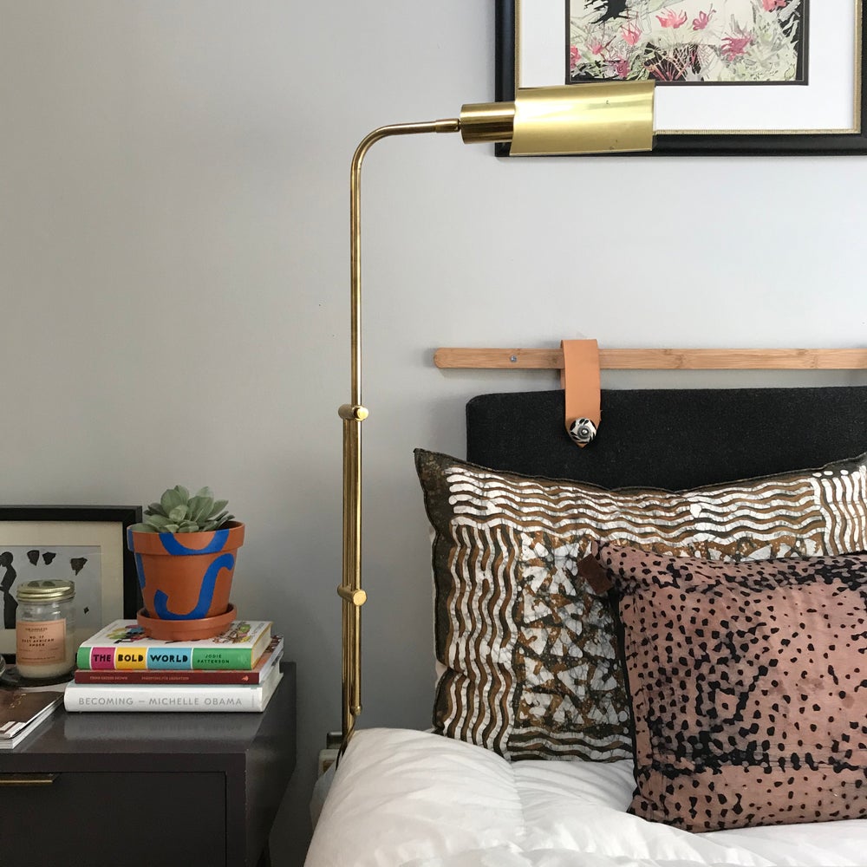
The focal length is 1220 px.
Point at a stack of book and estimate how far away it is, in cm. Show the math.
Pixel: (176, 670)
Endpoints: (67, 686), (278, 665)
Apparent size = √((278 − 67)² + (686 − 665)²) = 212 px
Physical size ≈ 25.7 cm
Depth = focal length × physical size ÷ apparent size = 1220 × 25.7 ÷ 212 = 147.9 cm
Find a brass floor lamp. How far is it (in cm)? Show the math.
Pixel: (530, 138)
Endpoints: (342, 746), (566, 86)
Apparent size = √((566 − 342)² + (746 − 86)²) = 697 px
Physical size ≈ 81.1 cm
Depth = focal length × physical size ÷ apparent size = 1220 × 81.1 ÷ 697 = 142.0 cm
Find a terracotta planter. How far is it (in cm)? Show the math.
Pixel: (185, 577)
Endpoints: (146, 631), (231, 521)
Apparent size = √((231 − 146)² + (631 − 521)²) = 139 px
Physical size ≈ 17.3 cm
Depth = focal length × physical size ÷ apparent size = 1220 × 17.3 ÷ 139 = 151.8 cm
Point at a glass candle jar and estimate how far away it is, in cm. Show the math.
Pixel: (45, 629)
Endpoints: (42, 679), (47, 581)
Apparent size = √((47 − 42)² + (679 − 581)²) = 98 px
Physical size ≈ 12.4 cm
Depth = focal length × physical size ÷ apparent size = 1220 × 12.4 ÷ 98 = 154.4 cm
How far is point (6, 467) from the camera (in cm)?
173.3
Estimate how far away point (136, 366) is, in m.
1.730
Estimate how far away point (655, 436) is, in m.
1.637
